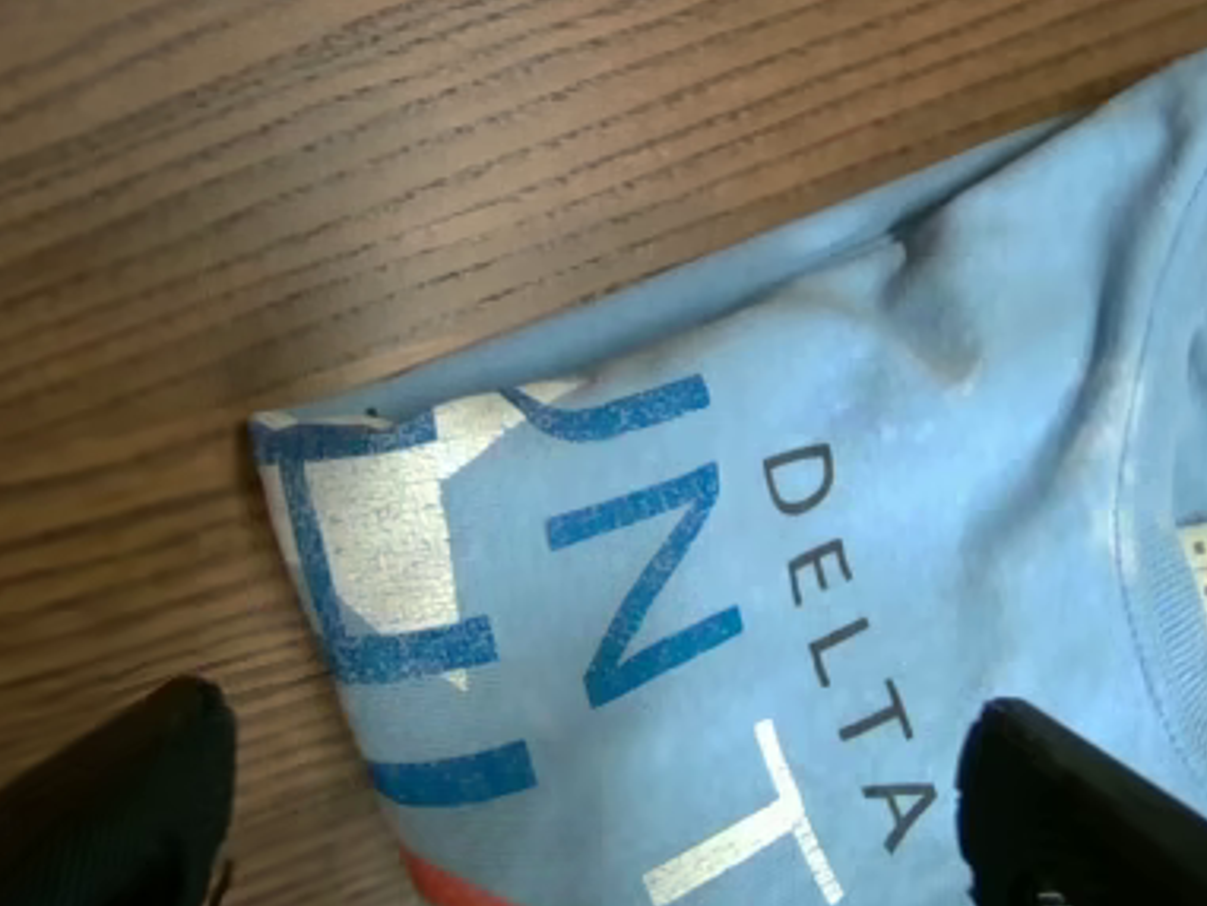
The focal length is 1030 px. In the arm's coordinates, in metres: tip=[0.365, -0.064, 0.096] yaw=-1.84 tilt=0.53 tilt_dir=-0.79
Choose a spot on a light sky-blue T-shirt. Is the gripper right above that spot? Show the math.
Light sky-blue T-shirt: at (768, 514)
Spot straight below the gripper: (455, 562)
Offset right in the picture ≈ 0.063 m
Offset up in the picture ≈ 0.006 m
Picture right, in the arm's axes = (cos(yaw), sin(yaw)) = (cos(-1.84), sin(-1.84)) = (-0.266, -0.964)
Picture up, in the arm's axes = (-sin(yaw), cos(yaw)) = (0.964, -0.266)
Move = offset right × picture right + offset up × picture up = 0.063 × (-0.266, -0.964) + 0.006 × (0.964, -0.266) = (-0.011, -0.062) m
Target = tip + move = (0.365, -0.064) + (-0.011, -0.062) = (0.354, -0.126) m
Length of the move = √((-0.011)² + (-0.062)²) = 0.063 m
Lined up (within 0.02 m)? 0.063 ≥ 0.02, so no
